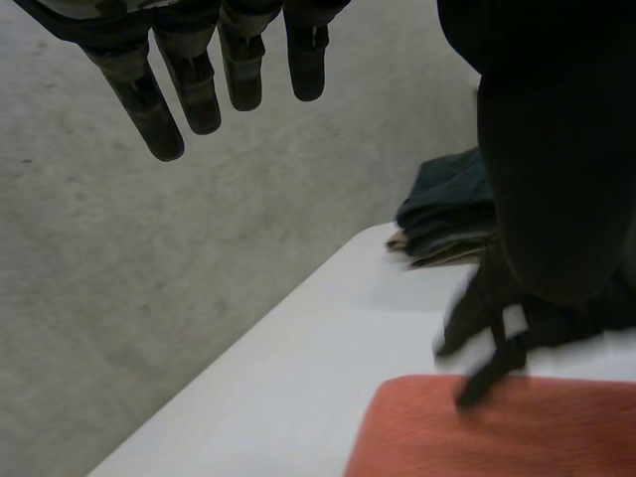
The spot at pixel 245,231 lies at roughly 78.7 centimeters from the camera.
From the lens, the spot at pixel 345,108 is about 103.5 centimeters away.
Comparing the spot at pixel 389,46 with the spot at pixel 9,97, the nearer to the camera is the spot at pixel 9,97.
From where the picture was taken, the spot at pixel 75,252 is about 58.1 centimeters away.
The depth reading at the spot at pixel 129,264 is 63.2 centimeters.
